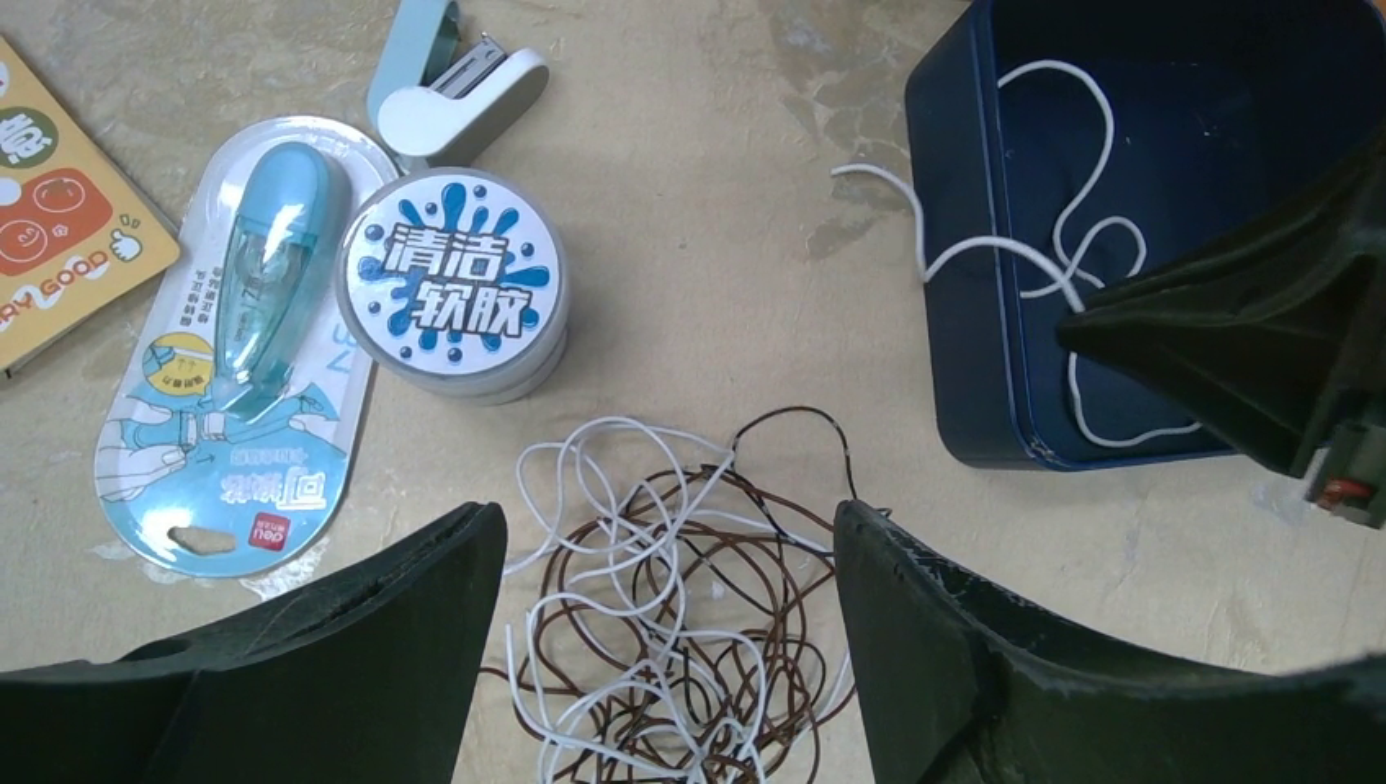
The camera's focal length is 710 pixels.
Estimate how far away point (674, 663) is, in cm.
26.9
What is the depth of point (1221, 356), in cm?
19.3
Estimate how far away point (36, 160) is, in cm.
23.5
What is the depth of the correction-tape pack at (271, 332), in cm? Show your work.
Real size ≈ 16.9 cm
Edges: (180, 570), (350, 128)
Apparent size = √((350 - 180)² + (570 - 128)²) = 474 px
Distance from the camera = focal length · real size / apparent size = 710 · 16.9 / 474 = 25.3 cm
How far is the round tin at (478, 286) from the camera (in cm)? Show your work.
Real size ≈ 6.5 cm
Edges: (339, 250), (567, 310)
Apparent size = √((567 - 339)² + (310 - 250)²) = 236 px
Distance from the camera = focal length · real size / apparent size = 710 · 6.5 / 236 = 19.6 cm
